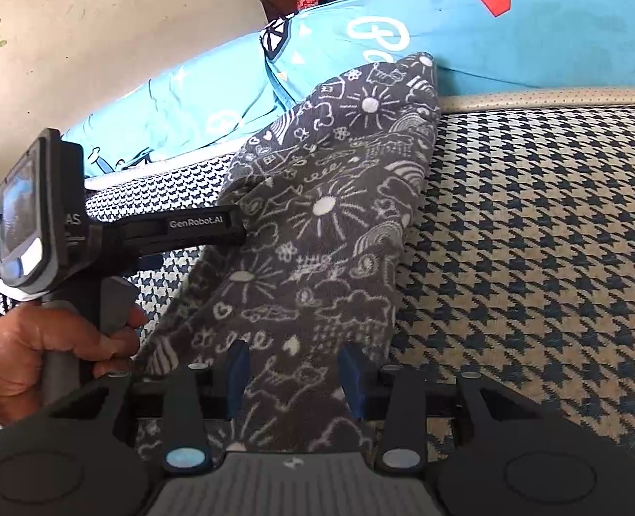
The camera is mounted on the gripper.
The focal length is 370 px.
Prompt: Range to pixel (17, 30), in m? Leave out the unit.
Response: 0.849

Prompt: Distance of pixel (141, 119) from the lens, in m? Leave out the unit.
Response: 0.641

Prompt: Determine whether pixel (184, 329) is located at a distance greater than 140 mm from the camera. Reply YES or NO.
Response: YES.

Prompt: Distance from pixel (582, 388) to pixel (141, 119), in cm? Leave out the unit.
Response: 77.9

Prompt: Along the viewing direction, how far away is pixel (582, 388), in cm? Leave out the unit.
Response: 14.9

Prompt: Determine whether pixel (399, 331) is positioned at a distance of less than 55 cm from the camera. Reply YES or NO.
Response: YES.

